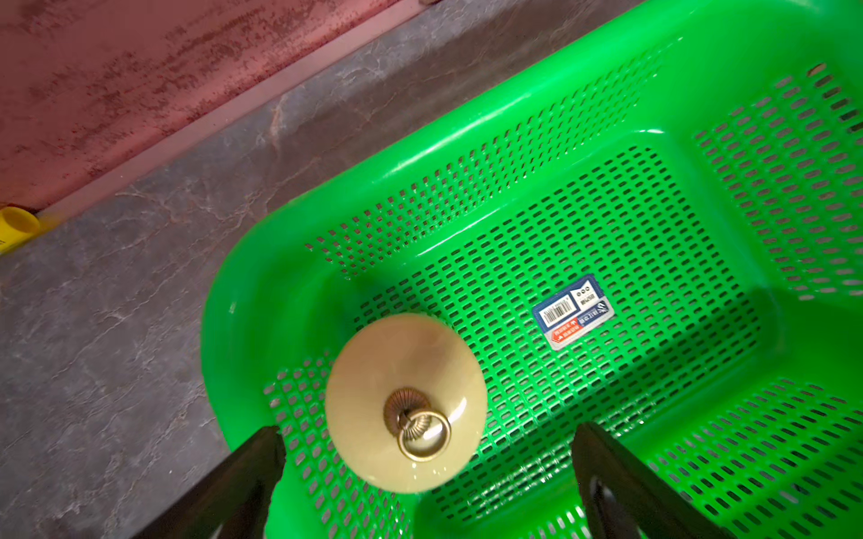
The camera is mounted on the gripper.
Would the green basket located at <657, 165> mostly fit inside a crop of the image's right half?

yes

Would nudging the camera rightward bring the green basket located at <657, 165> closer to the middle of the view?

yes

